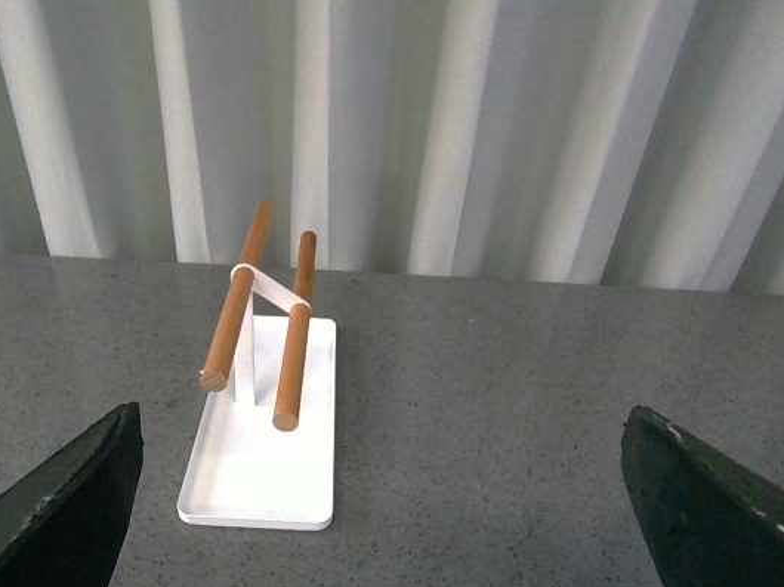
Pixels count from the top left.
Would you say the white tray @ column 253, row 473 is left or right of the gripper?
Left, no doubt.
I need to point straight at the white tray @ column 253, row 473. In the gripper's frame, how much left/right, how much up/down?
Move the gripper 0.059 m left and 0.258 m down.
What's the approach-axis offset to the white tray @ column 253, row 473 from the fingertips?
Estimated 0.239 m.
